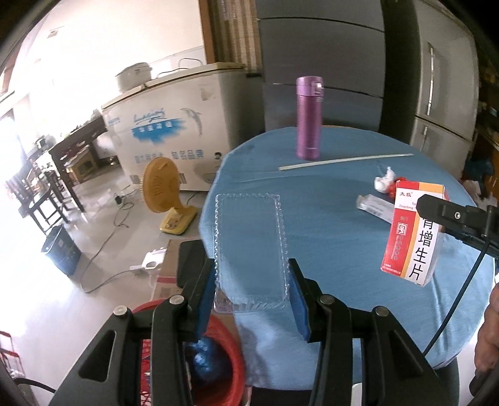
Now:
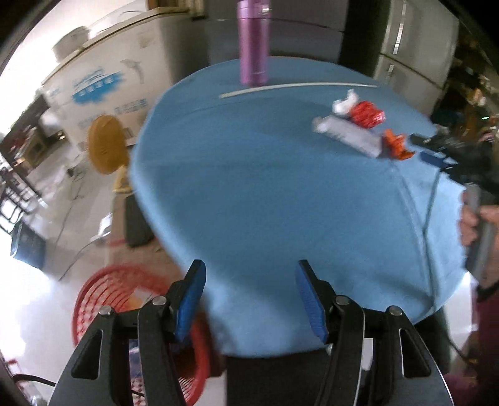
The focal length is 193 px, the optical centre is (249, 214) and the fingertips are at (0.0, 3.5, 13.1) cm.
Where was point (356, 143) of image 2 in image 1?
[391, 219]
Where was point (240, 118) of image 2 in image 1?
[294, 192]
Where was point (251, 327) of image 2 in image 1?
[287, 365]
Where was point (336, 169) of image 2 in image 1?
[372, 243]
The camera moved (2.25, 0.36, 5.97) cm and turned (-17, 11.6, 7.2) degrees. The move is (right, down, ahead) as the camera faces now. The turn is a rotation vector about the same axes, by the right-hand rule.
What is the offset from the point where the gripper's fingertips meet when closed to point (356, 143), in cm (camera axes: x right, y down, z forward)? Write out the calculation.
Match in image 1: (391, 219)
Lens distortion: too large to triangulate
Depth: about 26.2 cm
Right of the camera: about 17.5 cm
Down from the camera: about -11.5 cm
From the fingertips = (right, down, depth) - fingertips = (17.5, -11.5, 26.2) - (0.0, 3.5, 13.1) = (17.5, -15.0, 13.1) cm
Would closing now pinch that exact spot? no
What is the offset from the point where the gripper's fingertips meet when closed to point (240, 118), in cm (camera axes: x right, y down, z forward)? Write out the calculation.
Match in image 1: (294, 192)
Lens distortion: too large to triangulate
Depth: about 30.1 cm
Right of the camera: about -1.5 cm
Down from the camera: about -16.6 cm
From the fingertips = (right, down, depth) - fingertips = (-1.5, -16.6, 30.1) - (0.0, 3.5, 13.1) = (-1.5, -20.1, 17.0) cm
Would closing now pinch that exact spot? no
